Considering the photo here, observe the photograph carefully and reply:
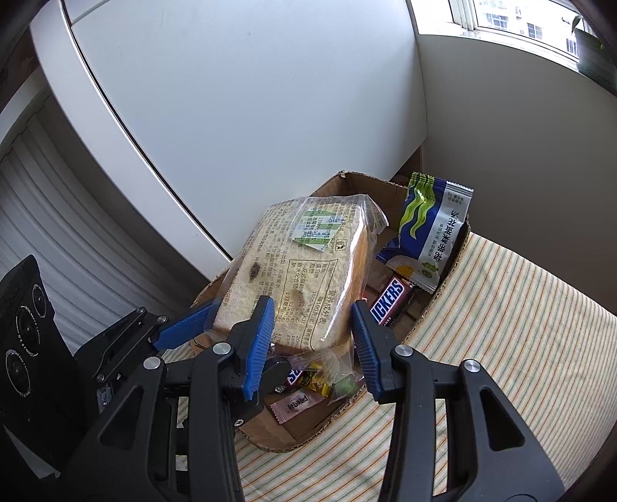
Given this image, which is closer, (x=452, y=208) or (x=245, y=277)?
(x=245, y=277)

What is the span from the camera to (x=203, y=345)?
20.0cm

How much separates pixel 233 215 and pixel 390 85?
1.314 ft

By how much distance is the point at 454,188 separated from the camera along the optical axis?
18.3 cm

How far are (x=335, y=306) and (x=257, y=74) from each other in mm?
261

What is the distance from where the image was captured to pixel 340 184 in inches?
10.98

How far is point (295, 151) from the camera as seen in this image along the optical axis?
1.022 feet

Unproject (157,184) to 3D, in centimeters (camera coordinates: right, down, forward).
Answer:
(-15.1, -5.9, 19.7)

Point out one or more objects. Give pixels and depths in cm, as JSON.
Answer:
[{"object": "bread pack", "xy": [309, 263], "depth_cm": 12.8}, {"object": "blue-green packet", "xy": [428, 228], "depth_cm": 19.1}, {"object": "striped cloth", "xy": [501, 328], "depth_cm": 16.2}, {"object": "tall white cabinet", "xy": [231, 116], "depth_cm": 22.6}, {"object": "pink candy", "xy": [295, 404], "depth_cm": 17.7}, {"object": "box", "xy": [370, 182], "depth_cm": 25.5}]

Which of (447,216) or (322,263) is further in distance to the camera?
(447,216)

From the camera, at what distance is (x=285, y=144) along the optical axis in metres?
0.295

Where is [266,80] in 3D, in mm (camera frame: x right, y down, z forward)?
(-51, -194, 231)

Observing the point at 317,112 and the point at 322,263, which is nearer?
the point at 322,263

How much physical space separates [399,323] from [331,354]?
123mm

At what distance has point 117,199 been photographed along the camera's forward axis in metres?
0.255

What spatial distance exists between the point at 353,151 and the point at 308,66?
0.178 metres

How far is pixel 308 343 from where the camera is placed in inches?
4.05

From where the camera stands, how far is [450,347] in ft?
0.575
